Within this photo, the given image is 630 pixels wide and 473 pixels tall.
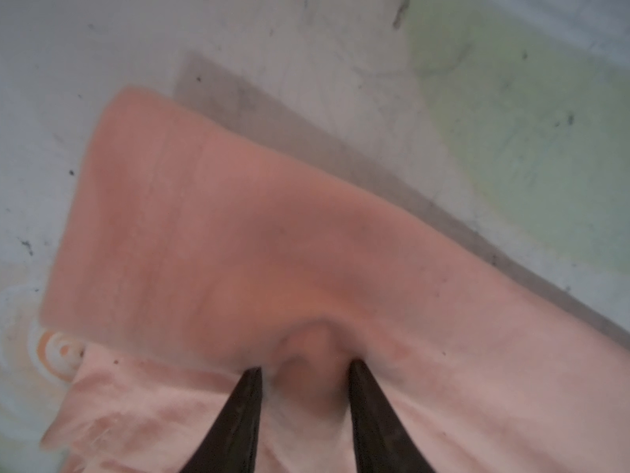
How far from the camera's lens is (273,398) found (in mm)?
95

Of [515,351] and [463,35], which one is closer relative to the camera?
[463,35]

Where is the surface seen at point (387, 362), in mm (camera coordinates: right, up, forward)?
(25, -40, 93)

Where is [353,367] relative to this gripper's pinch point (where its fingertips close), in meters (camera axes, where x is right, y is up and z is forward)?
(0.016, 0.007, -0.005)

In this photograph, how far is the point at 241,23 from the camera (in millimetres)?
72

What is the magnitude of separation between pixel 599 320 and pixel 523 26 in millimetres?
95

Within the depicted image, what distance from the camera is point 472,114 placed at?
3.14 inches

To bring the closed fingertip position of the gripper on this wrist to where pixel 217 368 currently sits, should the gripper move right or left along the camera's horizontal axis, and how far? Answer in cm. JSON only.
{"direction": "left", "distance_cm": 3.0}

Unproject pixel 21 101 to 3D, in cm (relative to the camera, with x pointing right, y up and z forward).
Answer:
(-8.7, 3.7, 7.5)

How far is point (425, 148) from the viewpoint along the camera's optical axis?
82mm

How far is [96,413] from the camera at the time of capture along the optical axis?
0.097m

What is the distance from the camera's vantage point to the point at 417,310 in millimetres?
90

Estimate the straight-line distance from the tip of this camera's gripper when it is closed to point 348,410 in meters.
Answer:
0.018

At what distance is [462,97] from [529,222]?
0.143 feet

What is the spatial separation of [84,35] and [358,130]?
8.2 cm

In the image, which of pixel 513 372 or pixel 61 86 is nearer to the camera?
pixel 61 86

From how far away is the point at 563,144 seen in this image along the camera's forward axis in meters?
0.083

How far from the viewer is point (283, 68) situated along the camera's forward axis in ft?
0.247

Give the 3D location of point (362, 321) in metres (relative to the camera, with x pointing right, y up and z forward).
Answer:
(0.015, -0.026, 0.090)

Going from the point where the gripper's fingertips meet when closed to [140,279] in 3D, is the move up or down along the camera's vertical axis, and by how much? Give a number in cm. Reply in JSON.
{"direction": "up", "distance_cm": 3.5}

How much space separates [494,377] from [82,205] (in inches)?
5.81

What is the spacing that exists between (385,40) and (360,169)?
0.034m

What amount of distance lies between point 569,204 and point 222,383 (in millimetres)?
128

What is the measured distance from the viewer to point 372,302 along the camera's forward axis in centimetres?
8.9
